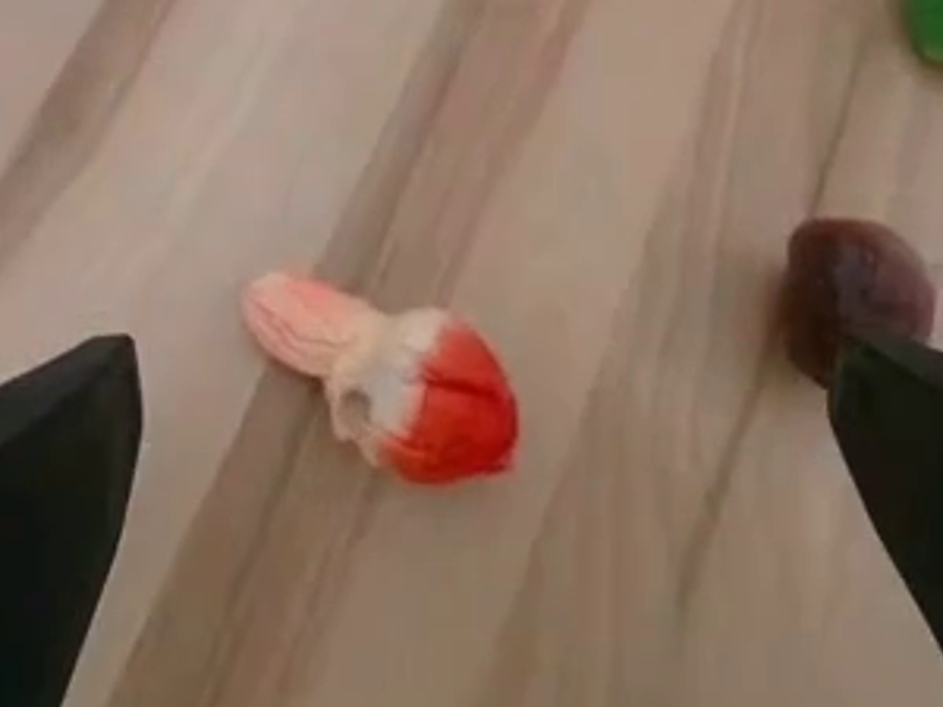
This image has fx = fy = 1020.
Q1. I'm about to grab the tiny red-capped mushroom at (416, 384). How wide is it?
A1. 0.7 inches.

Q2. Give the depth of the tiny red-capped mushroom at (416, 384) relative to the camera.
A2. 5.2 inches.

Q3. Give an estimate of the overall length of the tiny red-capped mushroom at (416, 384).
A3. 1.4 inches.

